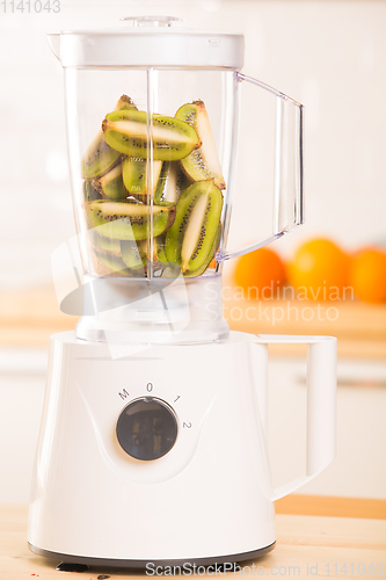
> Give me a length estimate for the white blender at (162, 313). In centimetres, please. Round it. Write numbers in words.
Thirty-seven centimetres.
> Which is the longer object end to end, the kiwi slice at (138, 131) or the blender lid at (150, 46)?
The blender lid.
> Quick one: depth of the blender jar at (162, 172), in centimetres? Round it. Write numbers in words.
Eighty-one centimetres.
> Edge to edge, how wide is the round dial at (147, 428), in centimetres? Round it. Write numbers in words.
Four centimetres.
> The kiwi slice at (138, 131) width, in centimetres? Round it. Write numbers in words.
Three centimetres.
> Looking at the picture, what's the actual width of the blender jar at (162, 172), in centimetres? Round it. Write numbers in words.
Sixteen centimetres.
